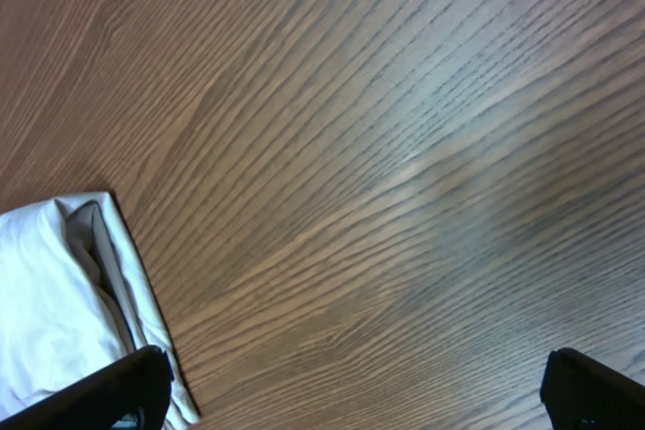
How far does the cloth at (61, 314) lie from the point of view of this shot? 349 mm
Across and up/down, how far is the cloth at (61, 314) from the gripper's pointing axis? 261 mm to the left / 148 mm down
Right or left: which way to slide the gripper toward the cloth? left
